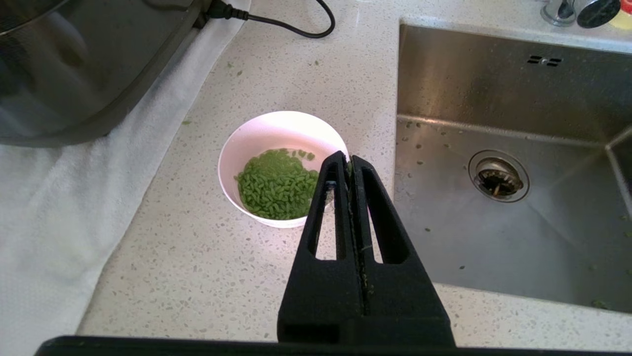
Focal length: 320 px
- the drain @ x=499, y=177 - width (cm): 10
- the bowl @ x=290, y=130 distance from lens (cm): 31
